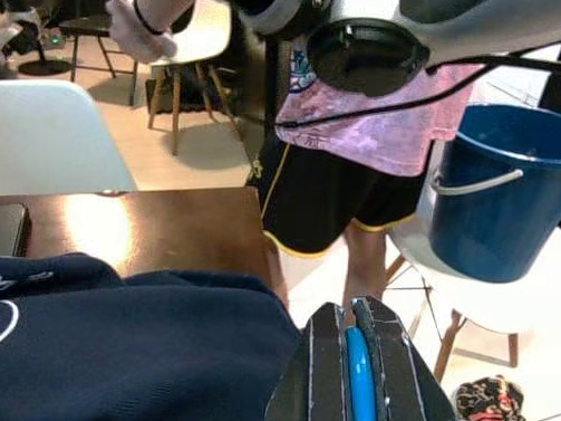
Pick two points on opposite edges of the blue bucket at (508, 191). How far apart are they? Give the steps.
Real size ≈ 23.9 cm
Endpoints: (445, 158), (560, 218)
Size in pixels = √((560 − 445)² + (218 − 158)²) = 130 px
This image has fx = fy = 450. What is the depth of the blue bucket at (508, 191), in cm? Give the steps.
Distance = focal length × real size / size in pixels = 450 × 23.9 / 130 = 82.7 cm
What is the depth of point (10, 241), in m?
0.450
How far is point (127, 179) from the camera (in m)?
0.801
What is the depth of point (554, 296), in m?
0.918
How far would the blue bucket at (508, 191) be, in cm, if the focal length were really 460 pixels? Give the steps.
Distance = focal length × real size / size in pixels = 460 × 23.9 / 130 = 84.6 cm
